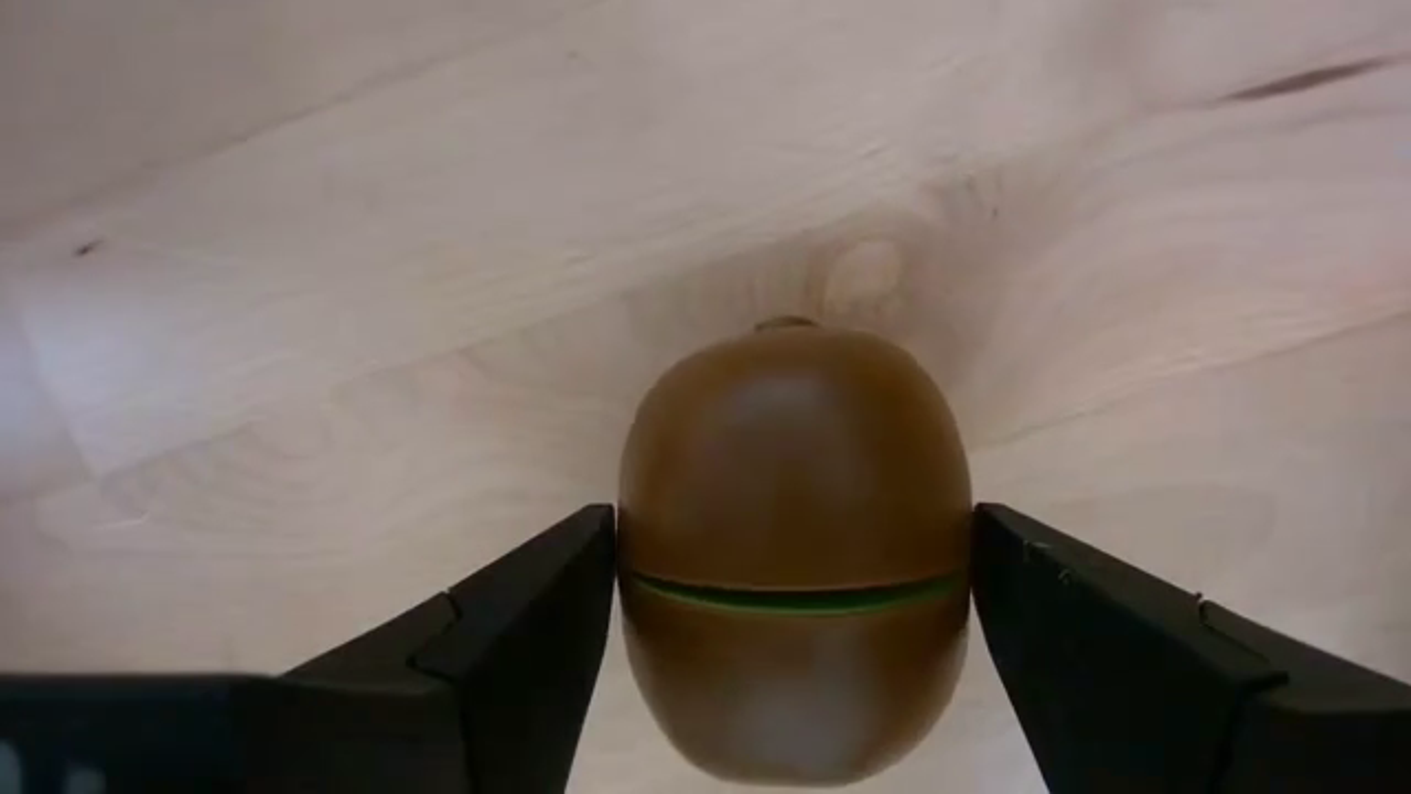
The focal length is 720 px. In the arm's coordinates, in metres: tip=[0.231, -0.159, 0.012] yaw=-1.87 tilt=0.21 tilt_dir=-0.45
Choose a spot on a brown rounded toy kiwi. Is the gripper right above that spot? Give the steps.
Brown rounded toy kiwi: at (796, 506)
Going straight down, the gripper lands at: (778, 529)
Offset right in the image ≈ 0.000 m
Offset up in the image ≈ 0.009 m
Image right, in the arm's axes = (cos(yaw), sin(yaw)) = (cos(-1.87), sin(-1.87)) = (-0.295, -0.956)
Image up, in the arm's axes = (-sin(yaw), cos(yaw)) = (0.956, -0.295)
Move = offset right · image right + offset up · image up = 0.000 · (-0.295, -0.956) + 0.009 · (0.956, -0.295) = (0.009, -0.003) m
Goal = tip + move = (0.231, -0.159) + (0.009, -0.003) = (0.240, -0.162) m
Length of the move = √(0.009² + (-0.003)²) = 0.009 m
Lined up (within 0.02 m)? 0.009 < 0.02, so yes
